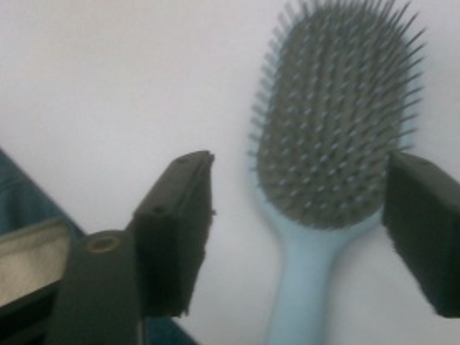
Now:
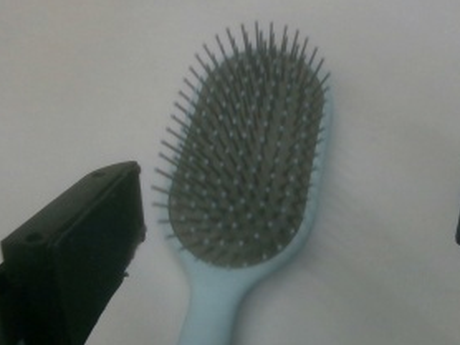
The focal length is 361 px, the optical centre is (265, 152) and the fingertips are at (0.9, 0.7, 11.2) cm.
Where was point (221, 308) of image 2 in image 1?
[316, 268]
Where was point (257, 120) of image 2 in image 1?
[349, 81]
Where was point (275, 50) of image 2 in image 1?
[364, 7]
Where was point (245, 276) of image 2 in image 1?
[340, 238]
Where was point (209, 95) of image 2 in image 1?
[298, 57]
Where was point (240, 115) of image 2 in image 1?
[333, 77]
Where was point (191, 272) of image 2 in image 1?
[286, 234]
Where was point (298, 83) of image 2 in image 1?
[389, 42]
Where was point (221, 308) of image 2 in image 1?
[316, 268]
